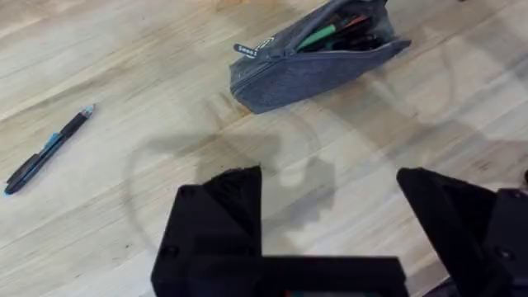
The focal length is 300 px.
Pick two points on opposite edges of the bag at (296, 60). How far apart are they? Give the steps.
Real size ≈ 23.9 cm
Opposite edges: (230, 90), (389, 18)
Size in the image = √((389 − 230)² + (90 − 18)²) = 175 px
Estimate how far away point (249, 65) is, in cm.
35.0
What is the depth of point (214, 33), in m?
0.41
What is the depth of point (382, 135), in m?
0.44
